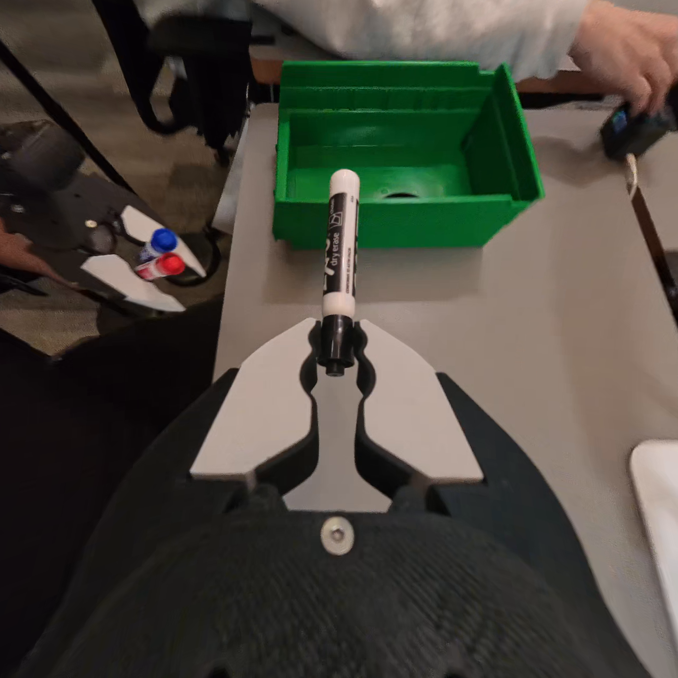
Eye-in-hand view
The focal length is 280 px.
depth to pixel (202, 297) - 45.0 inches.
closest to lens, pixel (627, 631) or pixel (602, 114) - Pixel (627, 631).
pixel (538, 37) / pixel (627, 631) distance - 25.4 inches.
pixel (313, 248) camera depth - 15.3 inches.
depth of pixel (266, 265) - 15.1 inches.
